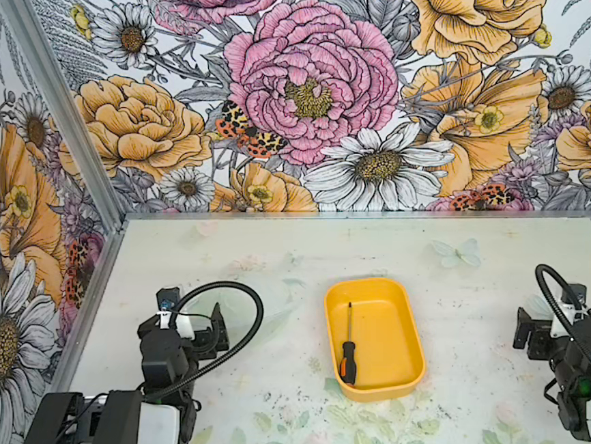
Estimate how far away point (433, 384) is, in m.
0.96
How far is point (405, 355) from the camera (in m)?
1.00
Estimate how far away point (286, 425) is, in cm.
91.1
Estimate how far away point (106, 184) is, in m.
1.19
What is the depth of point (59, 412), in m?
0.50
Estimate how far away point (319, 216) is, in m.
1.29
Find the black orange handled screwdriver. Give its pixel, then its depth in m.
(348, 373), 0.948 m
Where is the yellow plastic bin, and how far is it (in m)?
(377, 315), 1.056 m
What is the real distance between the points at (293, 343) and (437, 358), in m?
0.28
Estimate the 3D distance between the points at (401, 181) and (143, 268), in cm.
61.3
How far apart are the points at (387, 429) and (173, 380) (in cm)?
38.3
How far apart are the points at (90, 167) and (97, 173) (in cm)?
2.0
